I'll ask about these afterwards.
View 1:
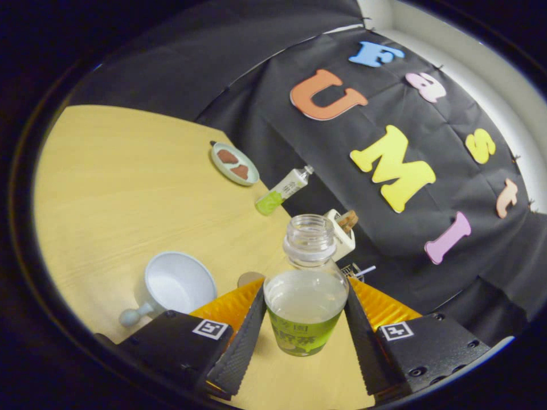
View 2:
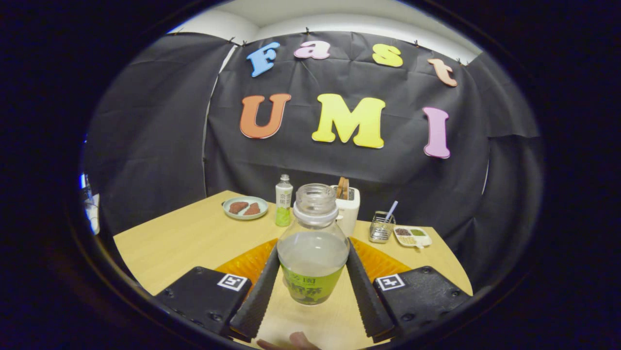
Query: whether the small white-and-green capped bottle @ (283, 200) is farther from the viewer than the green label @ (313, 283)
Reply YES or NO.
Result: YES
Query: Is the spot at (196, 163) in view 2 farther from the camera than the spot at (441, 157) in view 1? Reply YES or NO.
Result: YES
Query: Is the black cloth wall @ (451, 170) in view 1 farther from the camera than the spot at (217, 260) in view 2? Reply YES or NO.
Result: YES
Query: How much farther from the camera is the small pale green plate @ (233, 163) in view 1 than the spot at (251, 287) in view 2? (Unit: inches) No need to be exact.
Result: 22 inches
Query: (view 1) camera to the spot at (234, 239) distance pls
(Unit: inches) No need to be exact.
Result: 15 inches
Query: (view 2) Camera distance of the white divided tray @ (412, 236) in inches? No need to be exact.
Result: 19 inches
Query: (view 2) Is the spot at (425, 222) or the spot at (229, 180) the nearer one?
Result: the spot at (425, 222)
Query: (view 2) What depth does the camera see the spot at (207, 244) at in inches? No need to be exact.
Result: 13 inches
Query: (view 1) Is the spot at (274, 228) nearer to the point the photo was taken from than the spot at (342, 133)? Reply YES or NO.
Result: YES
